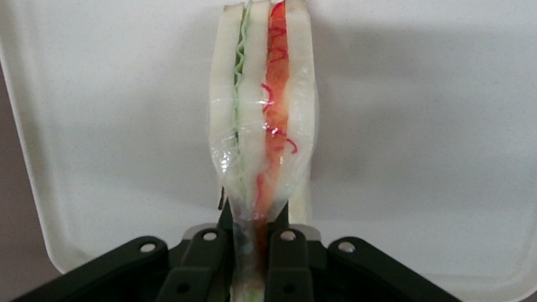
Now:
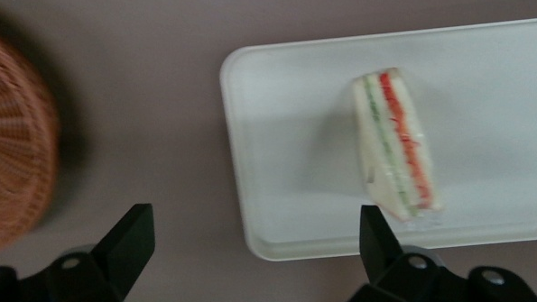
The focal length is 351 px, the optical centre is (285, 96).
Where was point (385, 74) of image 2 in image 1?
[282, 4]
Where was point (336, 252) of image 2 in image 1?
hidden
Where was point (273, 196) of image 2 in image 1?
[93, 186]
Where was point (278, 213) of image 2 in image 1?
[103, 213]
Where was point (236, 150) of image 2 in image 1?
[27, 104]
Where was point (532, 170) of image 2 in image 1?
[509, 203]
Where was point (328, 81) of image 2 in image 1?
[181, 4]
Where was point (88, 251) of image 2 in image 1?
on the gripper
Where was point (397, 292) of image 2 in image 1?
on the gripper
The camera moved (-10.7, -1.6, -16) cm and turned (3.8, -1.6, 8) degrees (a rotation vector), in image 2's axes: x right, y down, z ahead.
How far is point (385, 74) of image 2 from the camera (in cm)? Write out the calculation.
Match in image 1: (282, 4)
Lens distortion: small
Corrected for the turn = (282, 4) rotated by (-3.8, 1.6, -8) degrees = (281, 29)
Shift in x = 281 - 385 = -104 px
Pixels from centre = 281 - 285 = -4 px
Depth = (focal length · move right - pixels from centre · move ahead) / shift = (351 · (-10.7) - (-4) · (-16)) / (-104) = (-3755.7 - 64) / (-104) = -3819.7 / (-104) = 36.7 cm
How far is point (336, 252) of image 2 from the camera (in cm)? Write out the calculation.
Match in image 1: hidden, so can't triangulate
Depth by eye ≈ 42.8 cm
